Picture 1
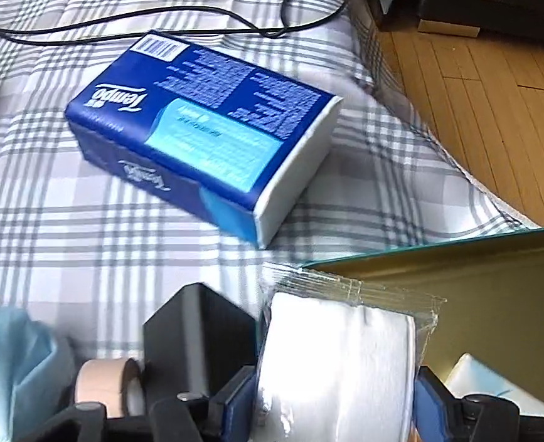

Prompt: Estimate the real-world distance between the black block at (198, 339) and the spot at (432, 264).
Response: ~147 mm

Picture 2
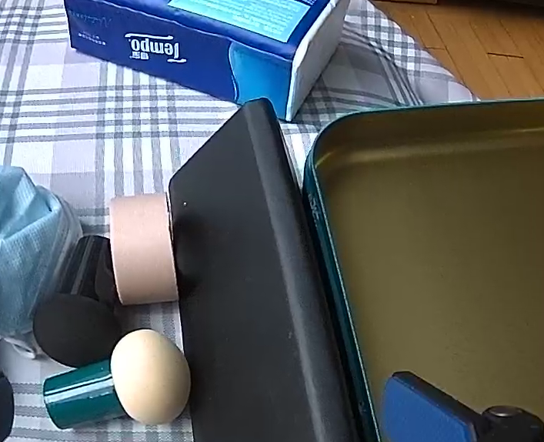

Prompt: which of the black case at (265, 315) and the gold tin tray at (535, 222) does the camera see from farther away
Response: the gold tin tray

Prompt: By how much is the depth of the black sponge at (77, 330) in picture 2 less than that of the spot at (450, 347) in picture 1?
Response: 34 mm

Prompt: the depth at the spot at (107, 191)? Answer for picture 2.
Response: ~292 mm

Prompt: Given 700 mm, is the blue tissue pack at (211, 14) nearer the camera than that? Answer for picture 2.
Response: yes

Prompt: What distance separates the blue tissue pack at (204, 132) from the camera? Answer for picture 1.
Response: ~265 mm

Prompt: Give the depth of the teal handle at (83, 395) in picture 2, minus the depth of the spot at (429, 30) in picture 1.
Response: -795 mm

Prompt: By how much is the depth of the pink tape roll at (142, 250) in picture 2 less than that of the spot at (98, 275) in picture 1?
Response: 61 mm

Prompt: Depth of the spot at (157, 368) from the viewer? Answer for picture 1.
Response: ~225 mm

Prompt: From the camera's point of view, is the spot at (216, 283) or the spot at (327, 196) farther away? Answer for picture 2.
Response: the spot at (327, 196)

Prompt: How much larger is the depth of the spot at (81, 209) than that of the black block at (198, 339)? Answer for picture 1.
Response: ~112 mm

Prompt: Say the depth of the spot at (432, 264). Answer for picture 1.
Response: ~268 mm

